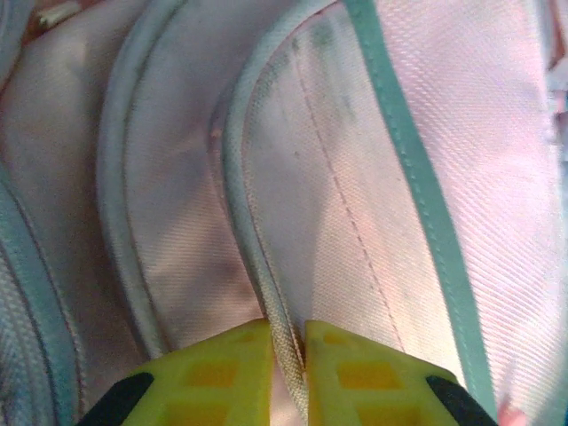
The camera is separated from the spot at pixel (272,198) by 10 cm.
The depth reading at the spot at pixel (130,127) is 9 cm.
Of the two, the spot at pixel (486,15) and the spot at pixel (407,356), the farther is the spot at pixel (486,15).
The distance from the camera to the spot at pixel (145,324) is 9 cm.
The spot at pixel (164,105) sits 9 cm from the camera.
